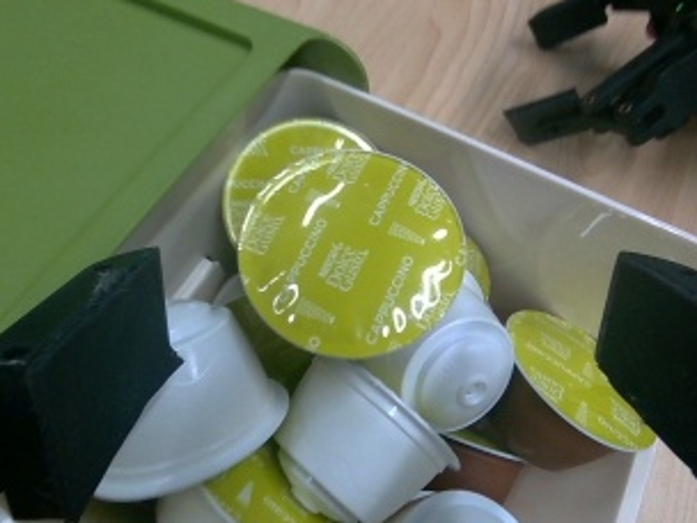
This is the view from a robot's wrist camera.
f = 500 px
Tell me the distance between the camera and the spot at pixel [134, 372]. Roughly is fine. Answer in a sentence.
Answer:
The estimated depth of the spot at pixel [134, 372] from the camera is 8 centimeters.
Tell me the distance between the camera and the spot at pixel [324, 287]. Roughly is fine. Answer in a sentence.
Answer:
The estimated depth of the spot at pixel [324, 287] from the camera is 11 centimeters.
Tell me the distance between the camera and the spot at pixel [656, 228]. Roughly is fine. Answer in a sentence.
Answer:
The estimated depth of the spot at pixel [656, 228] from the camera is 13 centimeters.
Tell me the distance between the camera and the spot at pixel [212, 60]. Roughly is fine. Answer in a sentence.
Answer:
The estimated depth of the spot at pixel [212, 60] from the camera is 14 centimeters.
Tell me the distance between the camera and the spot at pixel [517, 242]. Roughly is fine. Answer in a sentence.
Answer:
The estimated depth of the spot at pixel [517, 242] from the camera is 16 centimeters.
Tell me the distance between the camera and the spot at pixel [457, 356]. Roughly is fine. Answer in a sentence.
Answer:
The estimated depth of the spot at pixel [457, 356] from the camera is 13 centimeters.
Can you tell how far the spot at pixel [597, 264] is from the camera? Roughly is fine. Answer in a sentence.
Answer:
From where the picture was taken, the spot at pixel [597, 264] is about 15 centimeters away.
